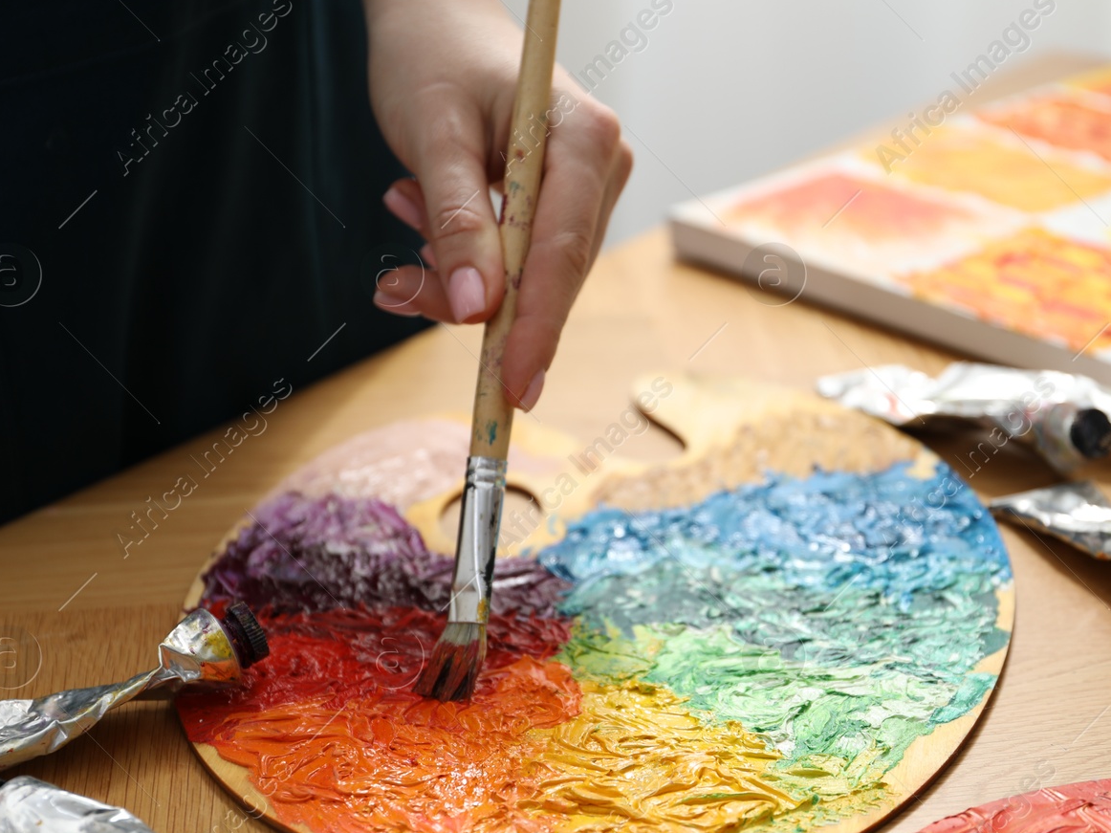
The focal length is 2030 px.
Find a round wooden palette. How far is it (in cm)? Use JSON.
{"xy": [613, 651], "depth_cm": 65.9}
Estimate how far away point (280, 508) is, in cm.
72.9
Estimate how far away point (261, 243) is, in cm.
77.9
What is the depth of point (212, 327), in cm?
77.7
